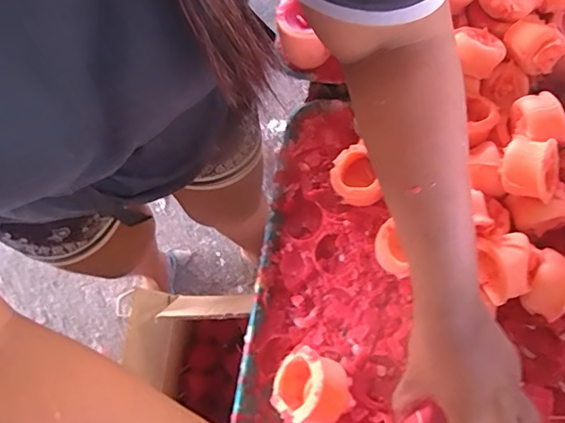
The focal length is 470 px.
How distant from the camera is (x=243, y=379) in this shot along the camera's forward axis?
44.4 cm

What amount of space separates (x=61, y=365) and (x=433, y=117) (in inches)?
10.32

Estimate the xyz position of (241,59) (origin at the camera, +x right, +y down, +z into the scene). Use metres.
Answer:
(-0.019, -0.076, 0.228)

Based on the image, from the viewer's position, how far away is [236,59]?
0.227 m

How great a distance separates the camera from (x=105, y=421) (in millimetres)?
287

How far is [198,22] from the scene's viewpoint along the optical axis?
0.212 meters

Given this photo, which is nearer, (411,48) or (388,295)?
(411,48)

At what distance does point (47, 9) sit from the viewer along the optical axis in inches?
7.81

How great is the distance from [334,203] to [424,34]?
0.754ft

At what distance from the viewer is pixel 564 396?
400 mm

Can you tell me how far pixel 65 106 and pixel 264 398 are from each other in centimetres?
31.4

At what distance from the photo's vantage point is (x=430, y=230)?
0.331 meters

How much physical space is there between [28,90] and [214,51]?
81 millimetres

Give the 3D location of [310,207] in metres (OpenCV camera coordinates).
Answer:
(0.032, -0.007, 0.491)

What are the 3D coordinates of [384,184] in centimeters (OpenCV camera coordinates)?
(7.8, -2.2, 34.8)

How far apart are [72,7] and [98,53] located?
25 millimetres

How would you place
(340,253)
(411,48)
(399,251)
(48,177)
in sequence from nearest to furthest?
(48,177) → (411,48) → (399,251) → (340,253)

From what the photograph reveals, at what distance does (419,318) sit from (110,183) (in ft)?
0.911

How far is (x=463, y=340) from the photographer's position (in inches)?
13.31

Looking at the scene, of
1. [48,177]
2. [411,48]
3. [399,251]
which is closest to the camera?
[48,177]

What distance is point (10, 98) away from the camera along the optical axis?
215 mm

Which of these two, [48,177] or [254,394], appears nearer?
[48,177]
